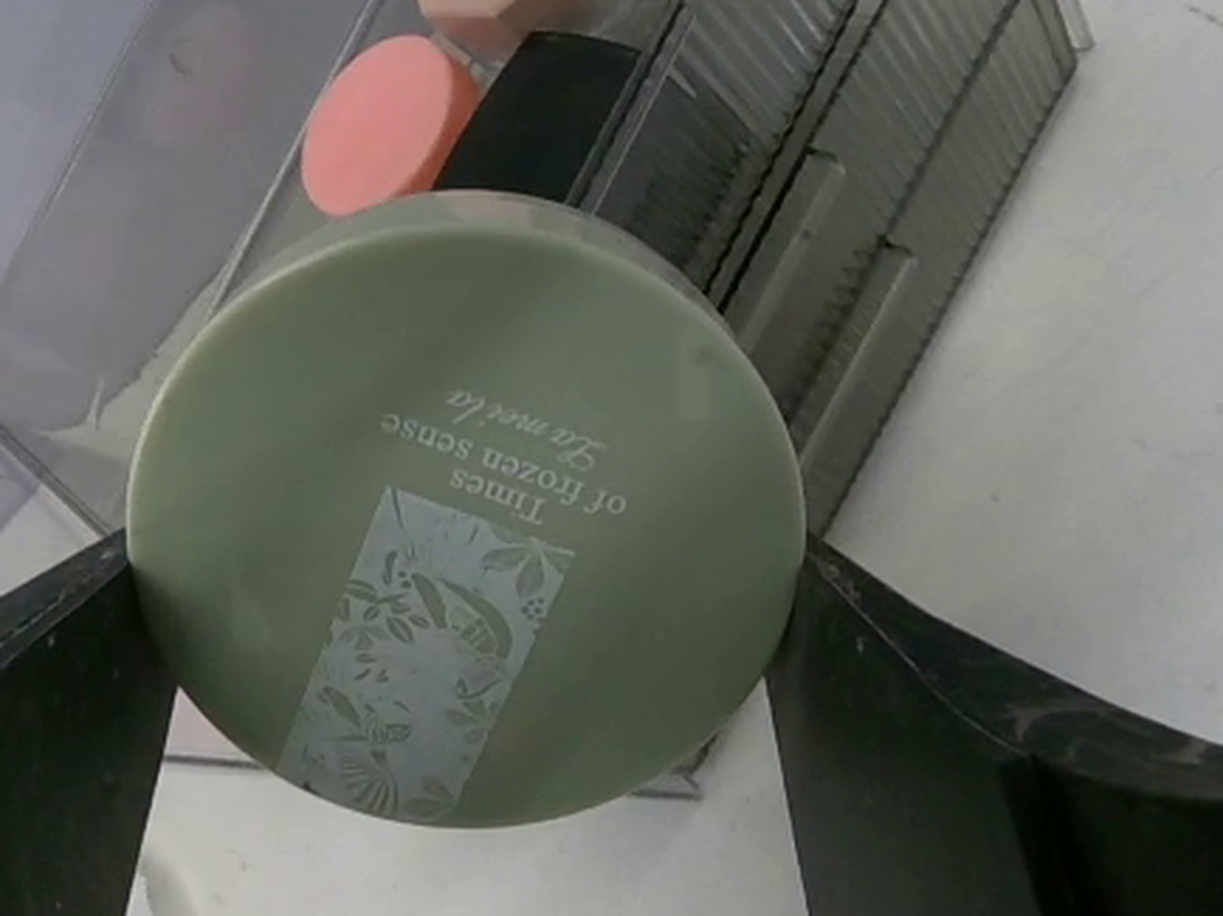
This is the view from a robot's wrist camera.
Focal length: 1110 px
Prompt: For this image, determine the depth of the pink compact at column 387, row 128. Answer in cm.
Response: 29.7 centimeters

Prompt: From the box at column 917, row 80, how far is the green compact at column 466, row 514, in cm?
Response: 19.6 centimeters

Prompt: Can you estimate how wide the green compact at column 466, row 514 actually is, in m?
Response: 0.075 meters

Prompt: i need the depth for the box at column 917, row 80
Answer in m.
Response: 0.261 meters

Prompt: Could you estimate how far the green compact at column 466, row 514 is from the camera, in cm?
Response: 12.0 centimeters

